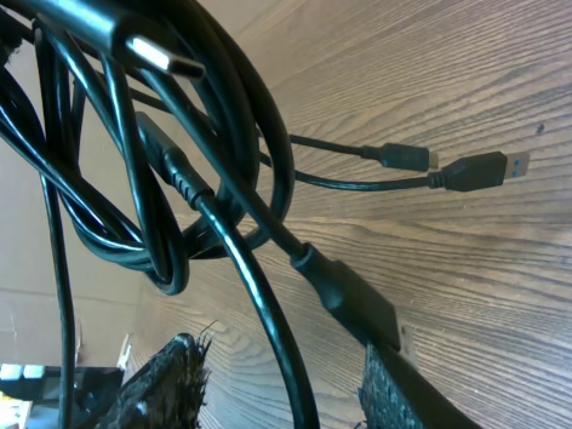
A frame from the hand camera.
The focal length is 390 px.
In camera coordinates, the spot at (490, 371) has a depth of 26.4 cm.
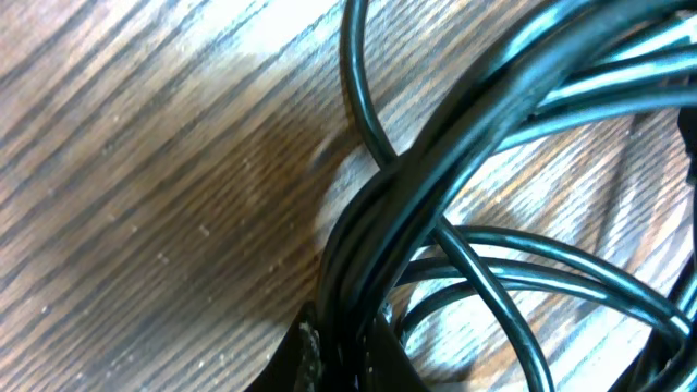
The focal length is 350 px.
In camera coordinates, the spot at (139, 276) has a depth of 9.0 cm.
